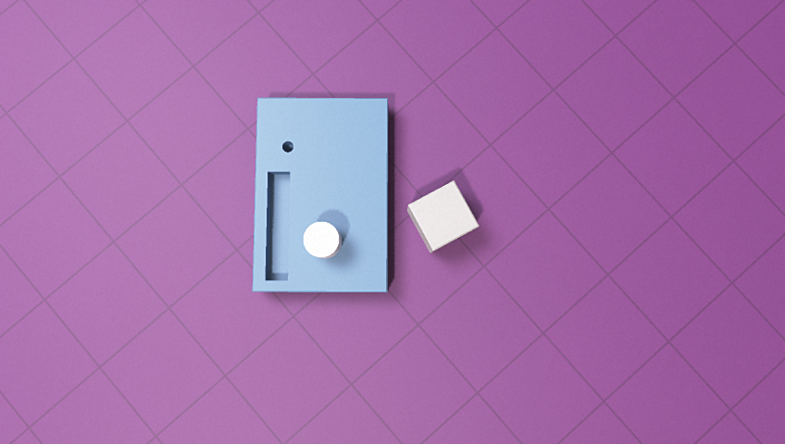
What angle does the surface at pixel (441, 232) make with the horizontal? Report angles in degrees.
0°

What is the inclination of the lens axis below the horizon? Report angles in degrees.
84°

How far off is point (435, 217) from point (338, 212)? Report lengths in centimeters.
4.6cm

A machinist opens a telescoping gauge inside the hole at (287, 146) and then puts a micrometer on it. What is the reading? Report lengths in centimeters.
0.6cm

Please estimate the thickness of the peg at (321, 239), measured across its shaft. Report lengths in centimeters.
1.6cm

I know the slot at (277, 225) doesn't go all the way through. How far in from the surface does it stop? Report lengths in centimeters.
0.8cm

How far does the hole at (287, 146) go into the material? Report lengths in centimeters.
0.8cm

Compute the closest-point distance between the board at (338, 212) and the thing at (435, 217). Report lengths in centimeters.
1.0cm

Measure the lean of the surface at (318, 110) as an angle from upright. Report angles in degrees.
90°

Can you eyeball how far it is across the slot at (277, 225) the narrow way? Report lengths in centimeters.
1.1cm

